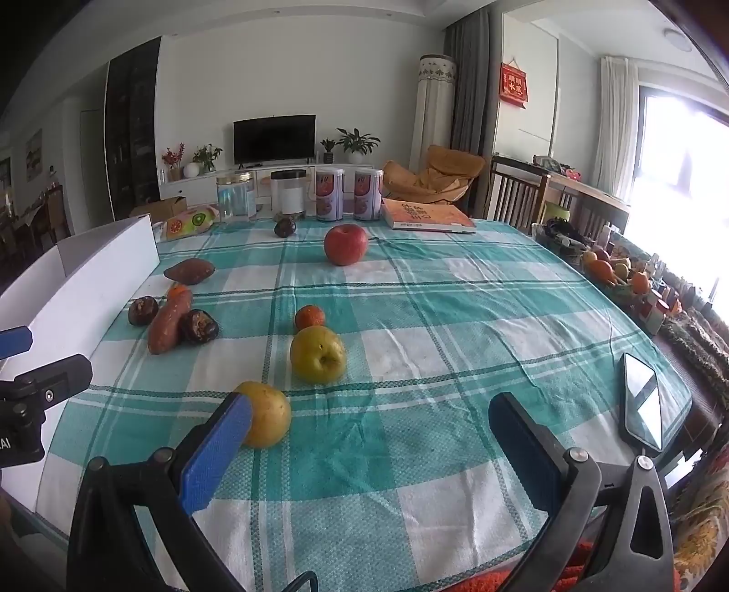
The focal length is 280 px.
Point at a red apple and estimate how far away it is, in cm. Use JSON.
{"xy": [345, 243], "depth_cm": 40.4}
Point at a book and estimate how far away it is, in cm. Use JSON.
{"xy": [401, 214], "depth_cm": 60.2}
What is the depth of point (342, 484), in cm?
16.6
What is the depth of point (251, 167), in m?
2.44
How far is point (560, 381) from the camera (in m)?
0.25
